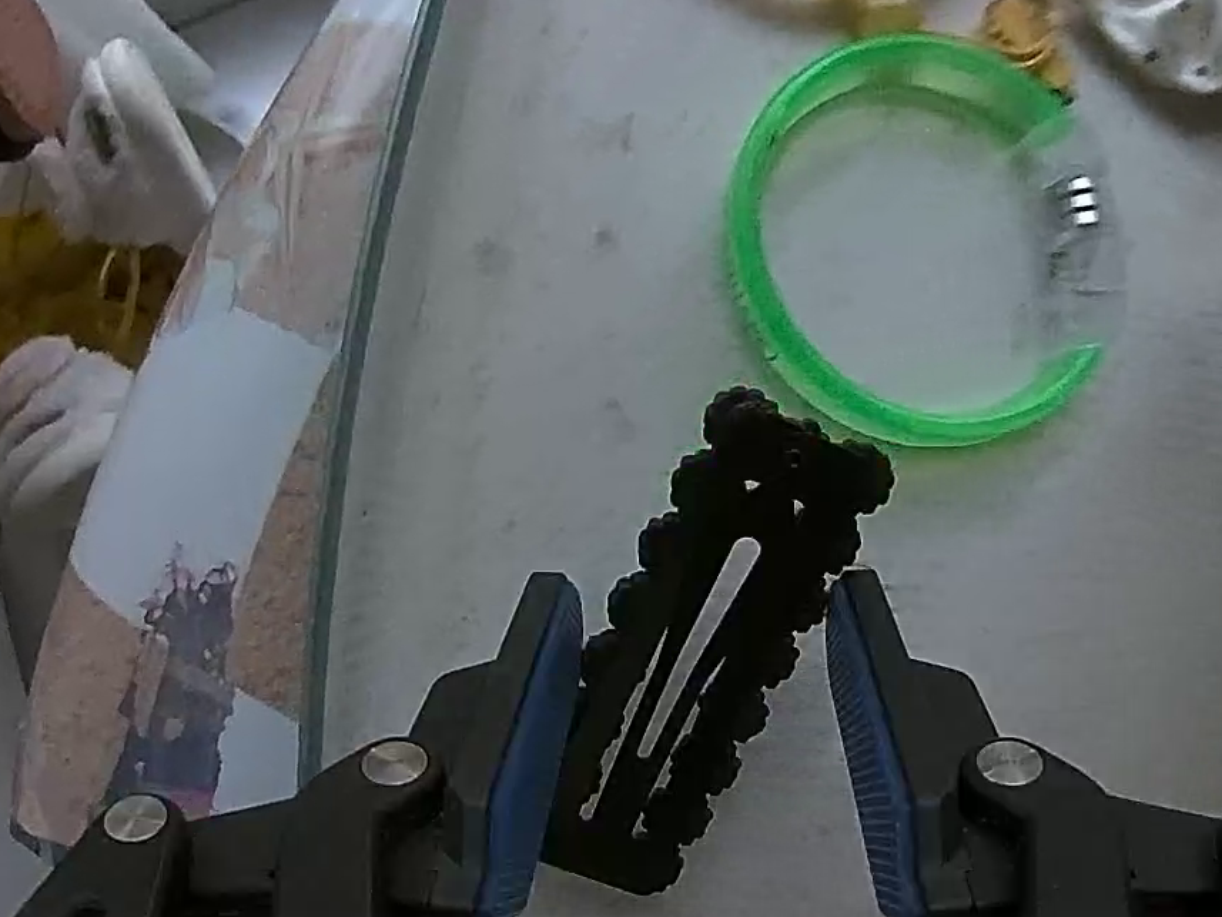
Would it be wrong to say the part of the tray at (1174, 582) is in the right half of the picture?

No.

After mirroring the image left-to-right, is the tray at (1174, 582) on the left or right side?

Left.

